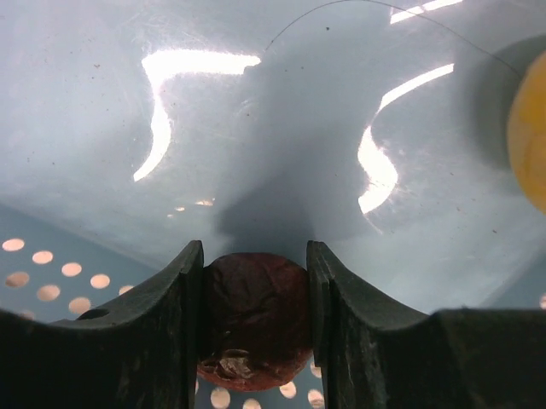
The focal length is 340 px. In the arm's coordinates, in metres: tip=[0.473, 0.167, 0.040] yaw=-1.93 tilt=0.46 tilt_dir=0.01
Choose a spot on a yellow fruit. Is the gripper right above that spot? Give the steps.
Yellow fruit: pixel (527, 114)
Going straight down, the gripper lands at: (259, 247)
Offset right in the image ≈ 0.090 m
Offset up in the image ≈ 0.062 m
Image right, in the arm's axes = (cos(yaw), sin(yaw)) = (cos(-1.93), sin(-1.93)) = (-0.352, -0.936)
Image up, in the arm's axes = (-sin(yaw), cos(yaw)) = (0.936, -0.352)
Move = offset right × image right + offset up × image up = 0.090 × (-0.352, -0.936) + 0.062 × (0.936, -0.352) = (0.026, -0.106) m
Goal = tip + move = (0.473, 0.167) + (0.026, -0.106) = (0.499, 0.061) m
Distance to move = √(0.026² + (-0.106)²) = 0.109 m
Lined up (within 0.02 m)? 0.109 ≥ 0.02, so no
